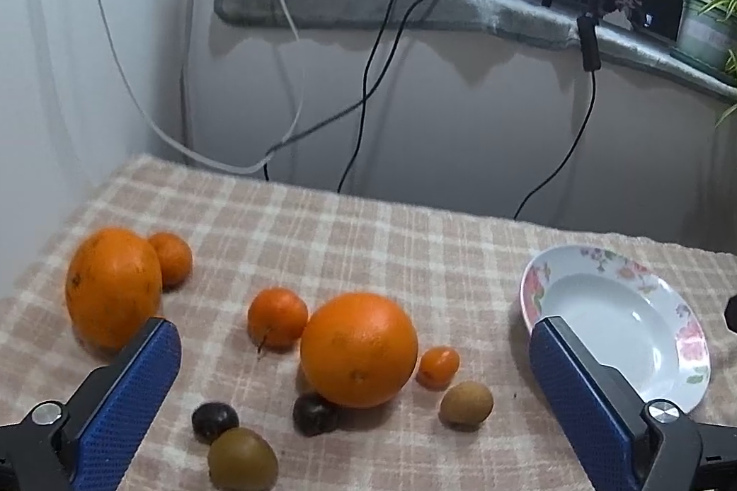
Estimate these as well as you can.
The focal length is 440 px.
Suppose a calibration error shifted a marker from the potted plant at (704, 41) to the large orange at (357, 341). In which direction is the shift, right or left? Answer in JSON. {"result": "left"}
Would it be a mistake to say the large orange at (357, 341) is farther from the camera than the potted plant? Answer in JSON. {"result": "yes"}
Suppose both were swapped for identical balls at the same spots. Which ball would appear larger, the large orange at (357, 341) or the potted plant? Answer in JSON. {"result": "the large orange"}
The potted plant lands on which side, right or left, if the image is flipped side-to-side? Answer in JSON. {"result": "left"}
